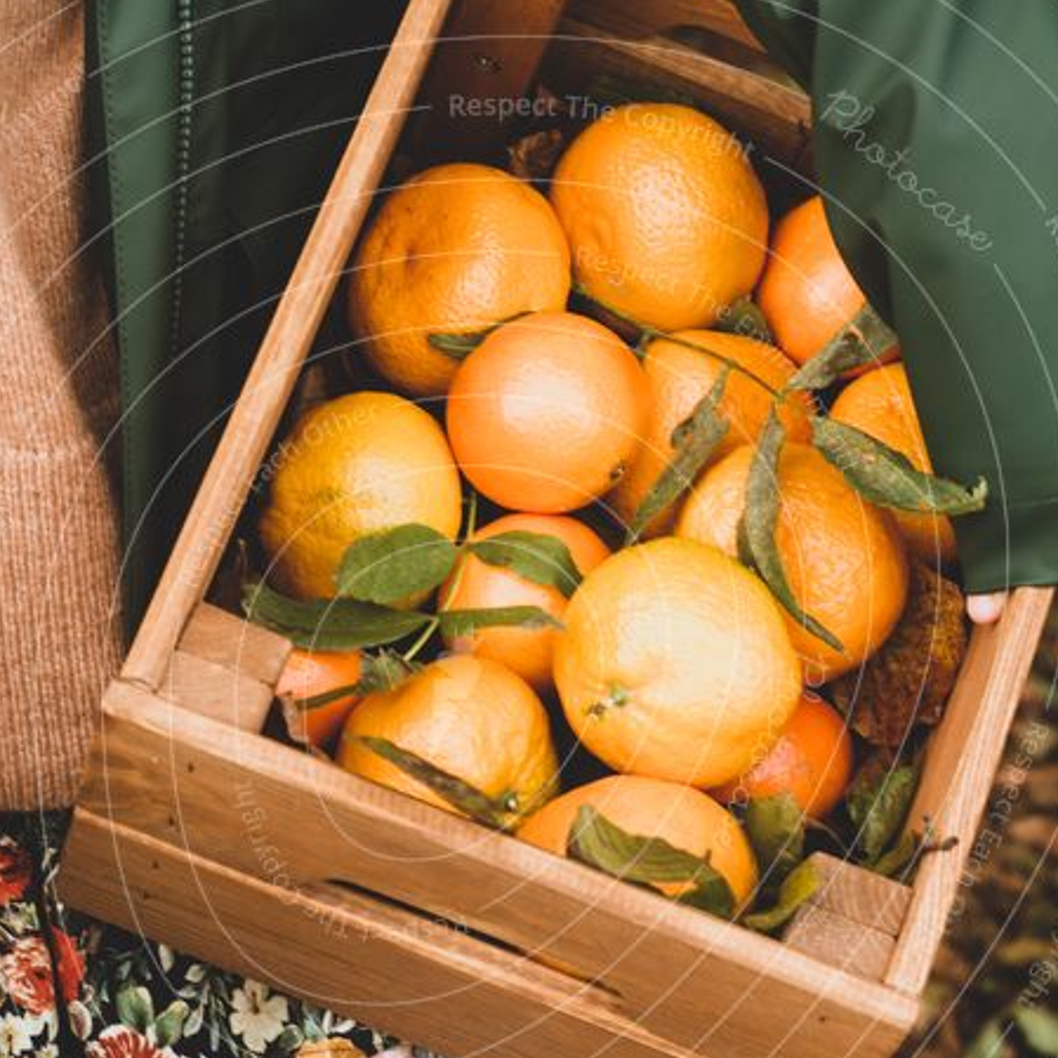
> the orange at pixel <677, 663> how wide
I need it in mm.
Somewhere near 72 mm.
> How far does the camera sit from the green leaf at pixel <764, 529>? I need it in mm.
807 mm from the camera.
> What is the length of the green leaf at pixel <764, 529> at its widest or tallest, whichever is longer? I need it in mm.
My estimate is 75 mm.
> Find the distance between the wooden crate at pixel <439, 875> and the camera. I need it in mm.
Estimated at 787 mm.
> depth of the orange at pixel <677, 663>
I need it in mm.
Around 778 mm.
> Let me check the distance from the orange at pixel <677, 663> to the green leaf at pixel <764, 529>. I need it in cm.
They're about 5.8 cm apart.
